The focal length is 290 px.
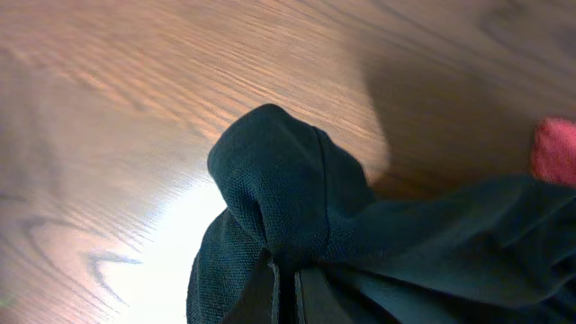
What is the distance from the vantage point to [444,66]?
348mm

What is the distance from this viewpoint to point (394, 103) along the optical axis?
35.5 cm

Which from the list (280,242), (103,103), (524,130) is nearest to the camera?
(280,242)

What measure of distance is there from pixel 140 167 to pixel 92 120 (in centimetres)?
9.7

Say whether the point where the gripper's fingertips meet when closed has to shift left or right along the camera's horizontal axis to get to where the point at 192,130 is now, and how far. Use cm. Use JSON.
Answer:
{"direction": "left", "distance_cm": 12.2}

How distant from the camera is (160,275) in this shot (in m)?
0.389

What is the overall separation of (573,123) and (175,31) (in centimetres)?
49.6

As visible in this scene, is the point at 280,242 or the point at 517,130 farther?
the point at 517,130

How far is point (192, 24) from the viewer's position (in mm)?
383

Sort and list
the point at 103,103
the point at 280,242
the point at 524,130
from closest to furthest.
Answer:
the point at 280,242, the point at 524,130, the point at 103,103

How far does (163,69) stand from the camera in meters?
0.388

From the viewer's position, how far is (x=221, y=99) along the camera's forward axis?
37.9 centimetres

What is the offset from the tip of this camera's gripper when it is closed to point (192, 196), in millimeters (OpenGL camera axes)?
(-122, -13, -290)

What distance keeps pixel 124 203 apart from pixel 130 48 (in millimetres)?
211

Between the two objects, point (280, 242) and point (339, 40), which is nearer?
point (280, 242)

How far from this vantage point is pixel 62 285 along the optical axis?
0.406 m

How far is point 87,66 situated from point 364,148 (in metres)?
0.390

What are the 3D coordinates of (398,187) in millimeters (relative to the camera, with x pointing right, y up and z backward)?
(138, -33, -355)

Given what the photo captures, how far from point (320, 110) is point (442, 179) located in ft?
0.554

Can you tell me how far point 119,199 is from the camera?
1.298ft

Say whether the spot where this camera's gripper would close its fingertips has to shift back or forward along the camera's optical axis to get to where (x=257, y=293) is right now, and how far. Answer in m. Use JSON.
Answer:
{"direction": "back", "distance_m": 0.029}

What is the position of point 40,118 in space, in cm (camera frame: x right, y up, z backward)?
(-34.6, 5.9, -40.8)

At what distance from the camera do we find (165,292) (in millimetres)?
388

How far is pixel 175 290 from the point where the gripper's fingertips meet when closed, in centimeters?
35.4

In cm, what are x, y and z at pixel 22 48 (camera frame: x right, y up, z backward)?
(-37.3, 15.9, -41.0)

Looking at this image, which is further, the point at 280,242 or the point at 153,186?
the point at 153,186

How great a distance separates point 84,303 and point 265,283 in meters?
0.463
